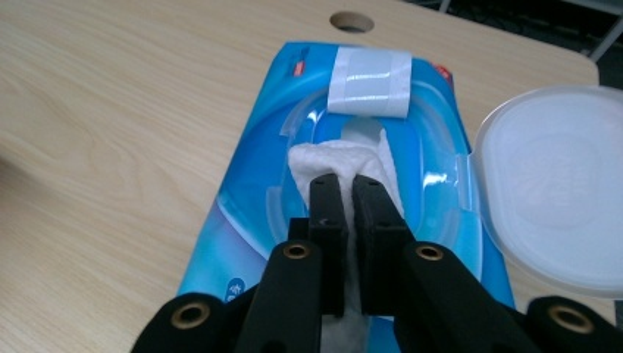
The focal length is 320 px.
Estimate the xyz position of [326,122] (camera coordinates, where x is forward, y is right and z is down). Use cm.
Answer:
(15.1, 0.7, -2.5)

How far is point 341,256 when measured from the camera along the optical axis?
7.5 cm

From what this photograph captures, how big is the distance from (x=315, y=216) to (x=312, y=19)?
323mm

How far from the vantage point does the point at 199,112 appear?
0.248 m

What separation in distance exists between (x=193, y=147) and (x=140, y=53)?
13.3 centimetres

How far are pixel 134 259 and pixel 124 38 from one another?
23.2 centimetres

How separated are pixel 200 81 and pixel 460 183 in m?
0.223

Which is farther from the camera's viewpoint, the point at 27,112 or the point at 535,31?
the point at 535,31

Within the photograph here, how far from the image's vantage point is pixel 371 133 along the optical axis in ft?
0.492

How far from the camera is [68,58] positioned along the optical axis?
279 millimetres

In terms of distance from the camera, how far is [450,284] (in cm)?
5.9

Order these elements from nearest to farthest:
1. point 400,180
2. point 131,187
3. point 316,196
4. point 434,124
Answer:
1. point 316,196
2. point 400,180
3. point 434,124
4. point 131,187

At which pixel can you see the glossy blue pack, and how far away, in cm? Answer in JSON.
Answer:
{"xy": [250, 199], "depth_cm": 13.4}

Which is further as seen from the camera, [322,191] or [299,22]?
[299,22]

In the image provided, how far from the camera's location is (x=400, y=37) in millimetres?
337

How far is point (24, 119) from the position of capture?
0.232 meters

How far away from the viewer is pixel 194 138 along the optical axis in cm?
23.1

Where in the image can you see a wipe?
(346, 158)

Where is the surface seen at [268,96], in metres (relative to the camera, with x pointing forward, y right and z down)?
(0.169, -0.023, -0.042)
